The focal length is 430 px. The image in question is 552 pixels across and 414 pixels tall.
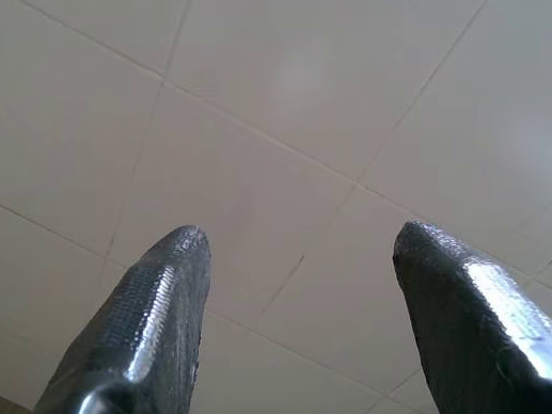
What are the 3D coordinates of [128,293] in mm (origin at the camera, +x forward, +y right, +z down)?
(67, -23, 14)

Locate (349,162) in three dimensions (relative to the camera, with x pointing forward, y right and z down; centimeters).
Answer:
(37.5, 6.3, -3.8)

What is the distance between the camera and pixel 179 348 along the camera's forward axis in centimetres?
7.1

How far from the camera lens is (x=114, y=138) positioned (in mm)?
409

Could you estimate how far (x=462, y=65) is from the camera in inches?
12.45

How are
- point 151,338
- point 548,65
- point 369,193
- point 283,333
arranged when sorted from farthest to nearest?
point 283,333 > point 369,193 > point 548,65 > point 151,338

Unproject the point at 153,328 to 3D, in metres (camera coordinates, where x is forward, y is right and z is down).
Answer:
(0.061, -0.018, 0.017)

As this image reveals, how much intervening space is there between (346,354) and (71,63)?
41.6cm

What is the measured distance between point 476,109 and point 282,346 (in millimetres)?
336

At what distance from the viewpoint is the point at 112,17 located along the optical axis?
1.142ft

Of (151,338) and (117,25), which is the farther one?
(117,25)

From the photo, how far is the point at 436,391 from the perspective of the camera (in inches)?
3.19

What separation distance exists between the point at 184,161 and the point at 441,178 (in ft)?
0.756

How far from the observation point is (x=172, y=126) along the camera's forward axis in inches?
15.39

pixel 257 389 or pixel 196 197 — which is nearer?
pixel 196 197

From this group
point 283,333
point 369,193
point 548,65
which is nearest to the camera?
point 548,65

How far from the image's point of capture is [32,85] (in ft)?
1.305

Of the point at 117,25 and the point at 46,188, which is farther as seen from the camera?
the point at 46,188

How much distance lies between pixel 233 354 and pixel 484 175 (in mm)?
360

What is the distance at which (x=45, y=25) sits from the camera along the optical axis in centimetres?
36.3

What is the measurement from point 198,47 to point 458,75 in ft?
0.660

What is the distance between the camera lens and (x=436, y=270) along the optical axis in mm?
78
